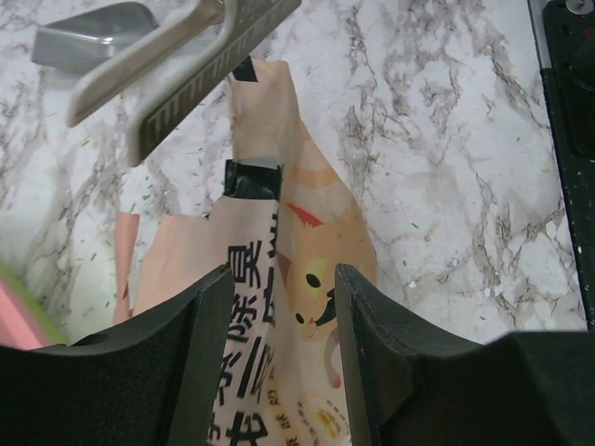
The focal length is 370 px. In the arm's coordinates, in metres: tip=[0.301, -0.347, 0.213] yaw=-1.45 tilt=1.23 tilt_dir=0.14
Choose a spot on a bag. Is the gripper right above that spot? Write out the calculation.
Bag: pixel (284, 237)
Going straight down, the gripper lands at: (297, 302)
Gap right in the picture ≈ -0.007 m
Gap up in the picture ≈ 0.036 m
Picture right, in the arm's axes = (cos(yaw), sin(yaw)) = (cos(-1.45), sin(-1.45)) = (0.121, -0.993)
Picture up, in the arm's axes = (-sin(yaw), cos(yaw)) = (0.993, 0.121)
Move = gap right × picture right + gap up × picture up = -0.007 × (0.121, -0.993) + 0.036 × (0.993, 0.121) = (0.035, 0.011) m
Goal = tip + move = (0.301, -0.347) + (0.035, 0.011) = (0.336, -0.336) m
Length of the move = √(0.035² + 0.011²) = 0.037 m
Lined up (within 0.02 m)? 0.037 ≥ 0.02, so no
